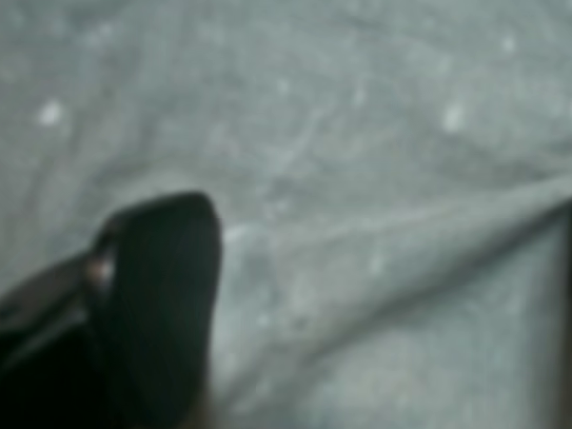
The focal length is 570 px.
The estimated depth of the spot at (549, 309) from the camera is 9.3 centimeters.
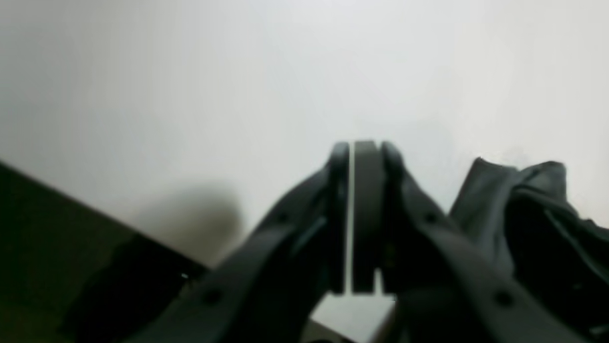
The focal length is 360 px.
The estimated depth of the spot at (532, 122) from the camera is 22.2 centimeters.
